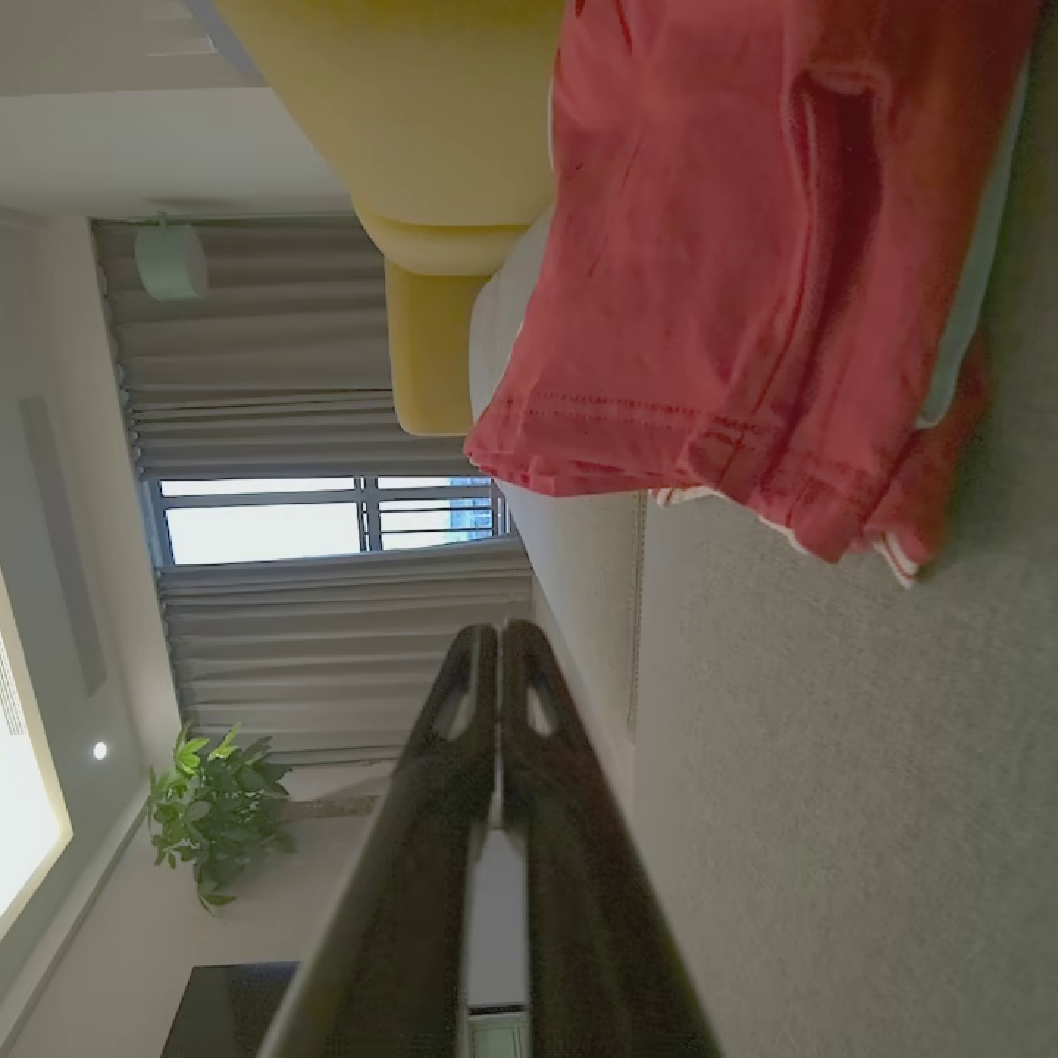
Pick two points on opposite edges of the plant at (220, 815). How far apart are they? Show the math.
True span ≈ 73.9 cm
Opposite edges: (217, 744), (224, 904)
Span in pixels = √((224 − 217)² + (904 − 744)²) = 160 px
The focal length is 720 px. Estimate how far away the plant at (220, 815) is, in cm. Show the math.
Depth = focal length × true span ÷ span in pixels = 720 × 73.9 ÷ 160 = 332.6 cm
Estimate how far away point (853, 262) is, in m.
0.143
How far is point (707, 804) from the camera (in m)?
0.300
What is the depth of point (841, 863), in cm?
20.0
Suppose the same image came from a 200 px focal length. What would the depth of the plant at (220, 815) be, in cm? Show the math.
Depth = focal length × true span ÷ span in pixels = 200 × 73.9 ÷ 160 = 92.4 cm
